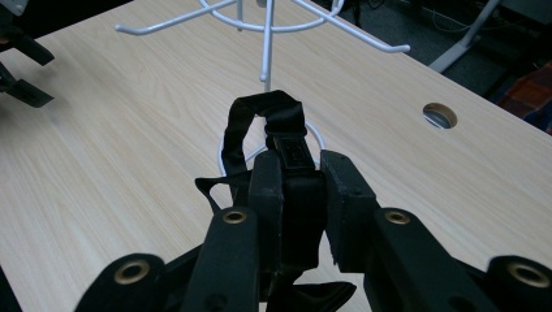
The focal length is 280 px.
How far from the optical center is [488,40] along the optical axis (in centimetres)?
152.5

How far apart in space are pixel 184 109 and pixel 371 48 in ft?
1.079

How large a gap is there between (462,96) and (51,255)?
0.572m

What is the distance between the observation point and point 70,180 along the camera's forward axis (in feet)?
1.083

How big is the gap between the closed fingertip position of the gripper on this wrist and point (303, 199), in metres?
0.023

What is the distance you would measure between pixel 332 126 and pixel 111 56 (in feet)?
1.192

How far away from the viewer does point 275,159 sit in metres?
0.100

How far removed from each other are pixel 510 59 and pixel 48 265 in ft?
6.404

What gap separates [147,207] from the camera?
0.317m

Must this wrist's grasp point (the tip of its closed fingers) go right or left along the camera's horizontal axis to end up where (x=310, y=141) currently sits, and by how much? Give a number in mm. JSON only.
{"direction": "right", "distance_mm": 37}

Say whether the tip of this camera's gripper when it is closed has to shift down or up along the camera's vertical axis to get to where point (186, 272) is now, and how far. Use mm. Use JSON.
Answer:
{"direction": "down", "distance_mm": 22}

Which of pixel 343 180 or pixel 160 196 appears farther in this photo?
pixel 160 196

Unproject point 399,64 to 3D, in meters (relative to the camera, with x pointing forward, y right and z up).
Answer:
(0.467, 0.205, 0.152)

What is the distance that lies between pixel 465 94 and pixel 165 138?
1.478ft

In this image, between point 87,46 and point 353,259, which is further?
point 87,46

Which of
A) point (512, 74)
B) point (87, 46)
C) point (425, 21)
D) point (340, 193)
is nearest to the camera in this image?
point (340, 193)

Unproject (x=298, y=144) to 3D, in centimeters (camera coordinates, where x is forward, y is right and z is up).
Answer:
(11.5, 0.9, 0.4)

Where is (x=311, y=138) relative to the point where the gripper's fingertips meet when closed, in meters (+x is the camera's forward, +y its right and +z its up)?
(0.266, 0.039, 0.030)

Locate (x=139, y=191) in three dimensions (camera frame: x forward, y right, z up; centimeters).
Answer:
(32.6, -15.7, -4.2)

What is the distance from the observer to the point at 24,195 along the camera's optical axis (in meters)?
0.318

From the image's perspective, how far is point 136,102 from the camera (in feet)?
1.305

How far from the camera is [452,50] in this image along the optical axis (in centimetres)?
144.4

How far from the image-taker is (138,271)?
6.0cm

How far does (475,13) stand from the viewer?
168.2 cm

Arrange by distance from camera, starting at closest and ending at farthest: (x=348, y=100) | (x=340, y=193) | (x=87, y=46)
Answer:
(x=340, y=193) < (x=348, y=100) < (x=87, y=46)

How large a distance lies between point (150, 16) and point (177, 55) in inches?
4.96

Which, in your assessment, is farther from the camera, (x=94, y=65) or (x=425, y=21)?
(x=425, y=21)
